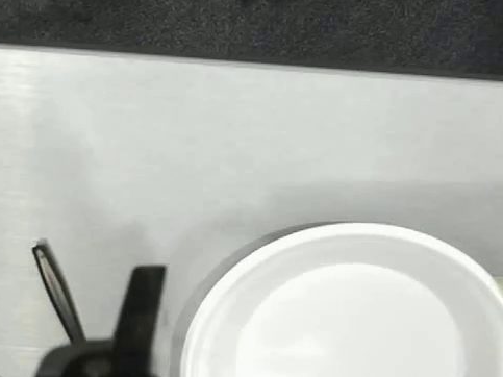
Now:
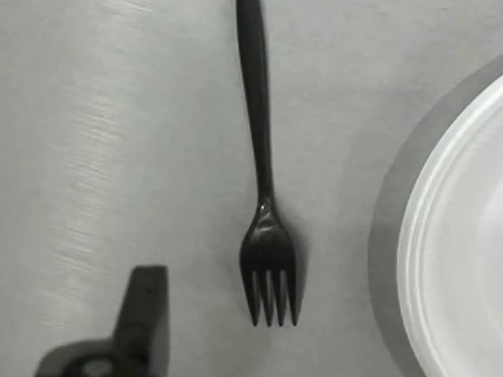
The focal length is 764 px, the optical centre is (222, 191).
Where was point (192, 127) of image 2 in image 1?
[35, 346]
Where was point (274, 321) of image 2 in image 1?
out of view
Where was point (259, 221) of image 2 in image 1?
out of view
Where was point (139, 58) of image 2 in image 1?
out of view
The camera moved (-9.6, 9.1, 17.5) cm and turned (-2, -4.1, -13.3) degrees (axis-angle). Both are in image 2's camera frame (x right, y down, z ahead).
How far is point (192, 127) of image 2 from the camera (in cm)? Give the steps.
Same point in image 1: (35, 346)
Lens distortion: small
Without the rotation = (35, 346) rotated by (2, 4.1, 13.3) degrees = (66, 277)
Parallax in y = 277 - 127 = 150 px
Pixels from centre = 277 - 191 = 86 px
Depth = (focal length * move down - pixels from centre * move ahead) / parallax = (764 * 9.1 - 86 * 17.5) / 150 = (6952.4 - 1505) / 150 = 5447.4 / 150 = 36.3 cm
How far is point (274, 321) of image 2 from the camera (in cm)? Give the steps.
Same point in image 1: out of view, so can't triangulate
Depth by eye ~ 39.1 cm
